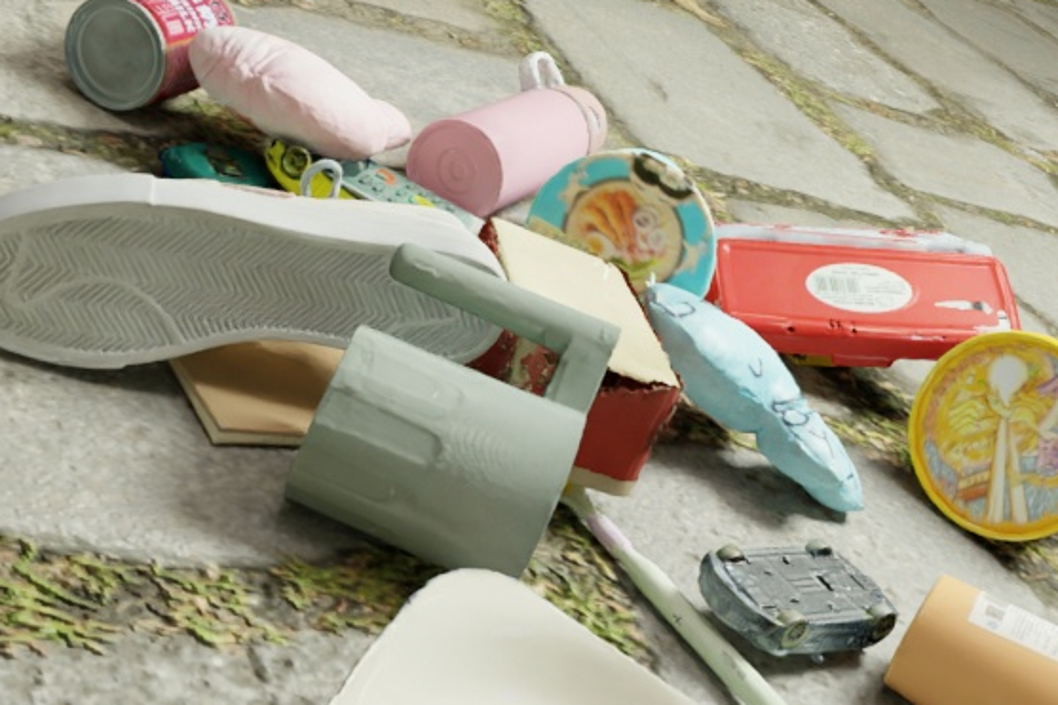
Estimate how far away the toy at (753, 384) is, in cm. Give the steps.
Edge pixels: (641, 297), (861, 486)
Actual size: about 15.5 cm
Apparent size = sqrt((861 - 641)^2 + (486 - 297)^2) = 290 px
Focal length: about 1740 px
Distance from the camera = focal length * actual size / apparent size = 1740 * 15.5 / 290 = 93.0 cm
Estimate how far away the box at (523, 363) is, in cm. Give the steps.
Edge pixels: (480, 232), (661, 432)
Actual size: about 13.2 cm
Apparent size = sqrt((661 - 480)^2 + (432 - 232)^2) = 270 px
Distance from the camera = focal length * actual size / apparent size = 1740 * 13.2 / 270 = 85.1 cm
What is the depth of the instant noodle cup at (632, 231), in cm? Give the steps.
Edge pixels: (533, 197), (710, 285)
Actual size: about 11.9 cm
Apparent size = sqrt((710 - 533)^2 + (285 - 197)^2) = 198 px
Distance from the camera = focal length * actual size / apparent size = 1740 * 11.9 / 198 = 104.6 cm
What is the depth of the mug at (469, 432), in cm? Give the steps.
Edge pixels: (514, 285), (397, 549)
Actual size: about 12.1 cm
Apparent size = sqrt((514 - 397)^2 + (549 - 285)^2) = 289 px
Distance from the camera = focal length * actual size / apparent size = 1740 * 12.1 / 289 = 72.9 cm
